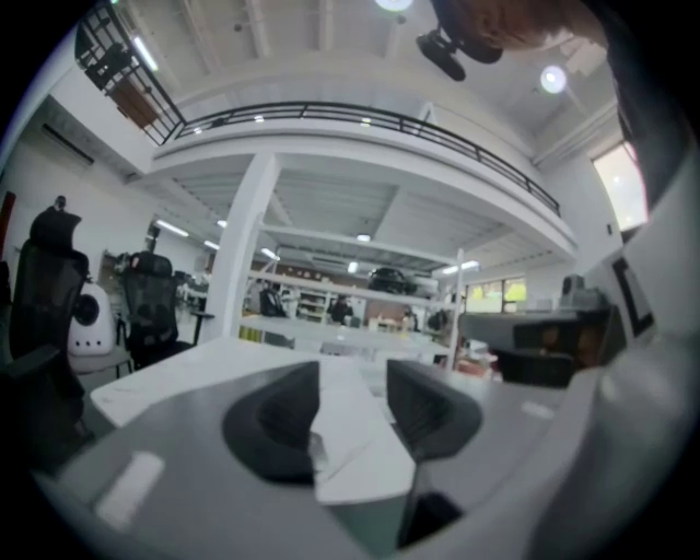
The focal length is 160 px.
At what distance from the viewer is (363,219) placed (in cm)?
292.2

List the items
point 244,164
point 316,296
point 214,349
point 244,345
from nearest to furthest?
point 214,349, point 244,345, point 244,164, point 316,296

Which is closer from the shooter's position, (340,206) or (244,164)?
(244,164)

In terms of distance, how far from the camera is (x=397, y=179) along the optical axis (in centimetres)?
151.0

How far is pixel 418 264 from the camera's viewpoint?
6.689ft

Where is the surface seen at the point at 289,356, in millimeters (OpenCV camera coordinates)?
(-289, 350, 701)

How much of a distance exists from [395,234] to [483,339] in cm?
346.7

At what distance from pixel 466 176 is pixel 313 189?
201.6cm

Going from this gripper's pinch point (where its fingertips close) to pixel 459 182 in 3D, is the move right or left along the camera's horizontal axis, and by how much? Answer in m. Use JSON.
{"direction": "right", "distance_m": 1.129}

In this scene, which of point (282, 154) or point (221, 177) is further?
point (221, 177)

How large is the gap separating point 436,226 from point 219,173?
370.5 cm

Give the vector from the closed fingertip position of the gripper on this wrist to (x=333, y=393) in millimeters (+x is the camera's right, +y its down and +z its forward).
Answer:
(-68, 308, 359)

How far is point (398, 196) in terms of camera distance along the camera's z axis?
1.844m

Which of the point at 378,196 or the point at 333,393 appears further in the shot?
the point at 378,196

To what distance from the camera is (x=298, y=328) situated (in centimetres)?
137.5

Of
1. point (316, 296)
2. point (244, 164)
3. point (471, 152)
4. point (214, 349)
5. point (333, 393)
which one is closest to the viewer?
point (333, 393)

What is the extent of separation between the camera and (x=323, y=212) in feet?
9.436

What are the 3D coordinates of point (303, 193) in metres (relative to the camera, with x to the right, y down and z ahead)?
(-0.750, -1.372, 2.339)

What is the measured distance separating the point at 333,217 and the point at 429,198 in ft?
5.639

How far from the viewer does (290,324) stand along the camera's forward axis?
1480 mm

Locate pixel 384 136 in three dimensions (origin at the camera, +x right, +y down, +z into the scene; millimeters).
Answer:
(319, -1412, 1285)

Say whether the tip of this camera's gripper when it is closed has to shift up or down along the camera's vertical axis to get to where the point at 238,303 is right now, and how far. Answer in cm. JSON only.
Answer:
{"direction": "down", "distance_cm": 13.8}

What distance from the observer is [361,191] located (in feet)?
7.138

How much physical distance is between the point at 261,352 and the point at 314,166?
67.47 inches

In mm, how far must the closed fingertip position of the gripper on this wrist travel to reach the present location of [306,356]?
750

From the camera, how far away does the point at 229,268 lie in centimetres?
114.3

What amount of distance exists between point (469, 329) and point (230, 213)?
1704mm
